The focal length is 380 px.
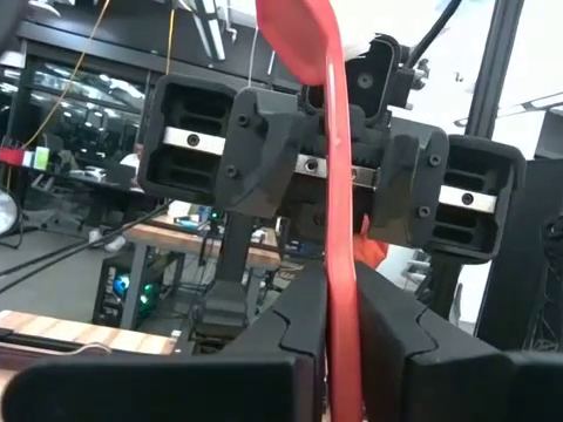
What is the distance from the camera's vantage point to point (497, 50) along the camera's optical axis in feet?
1.90

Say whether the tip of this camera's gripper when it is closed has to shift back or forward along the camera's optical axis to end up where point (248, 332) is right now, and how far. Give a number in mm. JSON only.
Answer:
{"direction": "back", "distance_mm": 43}

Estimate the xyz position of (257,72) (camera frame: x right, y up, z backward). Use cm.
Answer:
(-26.4, 156.4, -430.8)

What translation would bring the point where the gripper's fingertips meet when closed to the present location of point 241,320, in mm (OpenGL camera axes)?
(-78, -151, -485)

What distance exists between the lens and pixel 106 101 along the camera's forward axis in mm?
4339

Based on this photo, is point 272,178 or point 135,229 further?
point 135,229

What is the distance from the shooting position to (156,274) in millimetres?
2459

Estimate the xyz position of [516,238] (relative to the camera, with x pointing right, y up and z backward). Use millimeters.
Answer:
(1646, -193, -2549)

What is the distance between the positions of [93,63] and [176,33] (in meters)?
0.98

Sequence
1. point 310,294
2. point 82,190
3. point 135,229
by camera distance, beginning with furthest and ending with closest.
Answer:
point 82,190, point 135,229, point 310,294

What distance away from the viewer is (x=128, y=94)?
4.34 meters

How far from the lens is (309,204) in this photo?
0.693 feet

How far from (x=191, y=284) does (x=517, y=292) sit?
2.33 meters

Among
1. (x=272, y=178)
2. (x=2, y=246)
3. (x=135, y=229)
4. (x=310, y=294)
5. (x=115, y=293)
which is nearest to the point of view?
(x=310, y=294)

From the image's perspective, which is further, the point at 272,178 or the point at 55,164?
the point at 55,164

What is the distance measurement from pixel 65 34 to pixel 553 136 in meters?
5.54

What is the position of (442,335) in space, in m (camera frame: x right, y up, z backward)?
(0.027, -0.021, -0.062)

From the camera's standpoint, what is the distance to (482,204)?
0.627ft

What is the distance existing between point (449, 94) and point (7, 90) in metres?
4.83

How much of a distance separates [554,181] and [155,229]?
244.7cm

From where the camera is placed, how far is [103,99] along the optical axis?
433.9 centimetres

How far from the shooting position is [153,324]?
7.348ft

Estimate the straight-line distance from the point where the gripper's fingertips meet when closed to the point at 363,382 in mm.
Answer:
31

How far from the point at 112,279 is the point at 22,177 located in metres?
2.34

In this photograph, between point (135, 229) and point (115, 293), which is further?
point (115, 293)

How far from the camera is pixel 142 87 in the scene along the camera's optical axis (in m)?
4.34

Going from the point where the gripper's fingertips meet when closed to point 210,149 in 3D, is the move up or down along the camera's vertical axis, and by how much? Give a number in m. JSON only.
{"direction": "up", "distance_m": 0.053}
